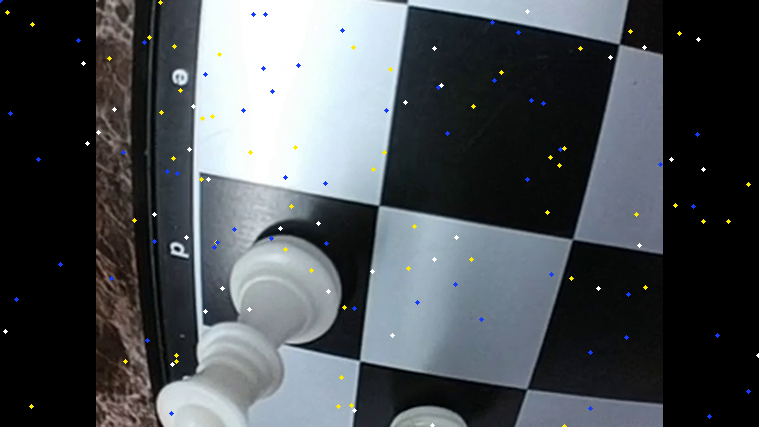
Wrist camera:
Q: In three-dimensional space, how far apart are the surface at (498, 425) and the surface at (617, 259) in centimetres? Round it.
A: 4cm.
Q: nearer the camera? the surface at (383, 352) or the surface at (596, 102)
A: The surface at (596, 102).
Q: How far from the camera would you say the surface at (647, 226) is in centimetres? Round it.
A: 8cm.
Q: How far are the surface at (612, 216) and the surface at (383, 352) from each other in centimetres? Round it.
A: 5cm.
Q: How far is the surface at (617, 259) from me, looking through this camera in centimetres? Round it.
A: 9cm.
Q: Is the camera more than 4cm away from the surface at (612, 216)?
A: Yep.
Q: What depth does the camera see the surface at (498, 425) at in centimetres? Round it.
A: 10cm.
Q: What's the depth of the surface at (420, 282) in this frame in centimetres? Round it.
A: 9cm.
